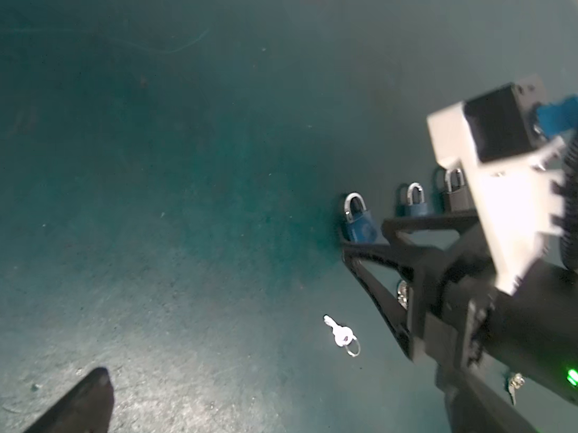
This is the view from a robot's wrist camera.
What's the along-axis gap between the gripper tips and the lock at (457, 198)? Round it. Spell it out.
nine inches

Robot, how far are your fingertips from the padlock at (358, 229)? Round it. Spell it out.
eight inches

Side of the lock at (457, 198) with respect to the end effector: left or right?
right

